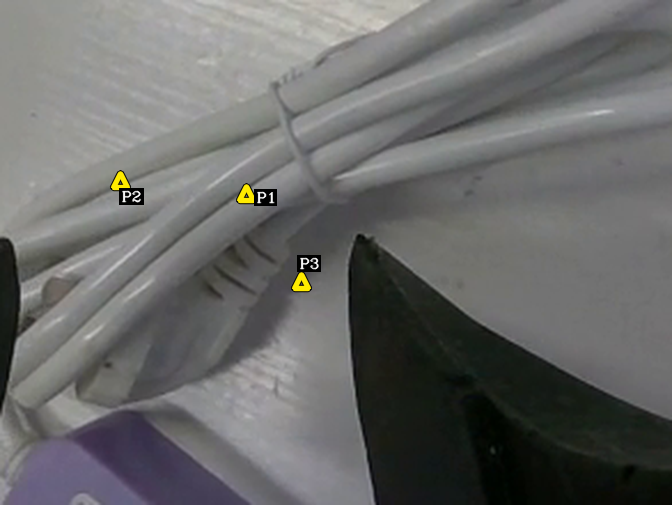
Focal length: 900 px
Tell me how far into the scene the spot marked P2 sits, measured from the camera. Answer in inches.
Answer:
8.2 in from the camera.
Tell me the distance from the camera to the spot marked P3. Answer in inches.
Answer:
About 8.5 in from the camera.
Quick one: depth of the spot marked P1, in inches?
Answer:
I'd say 7.2 in.
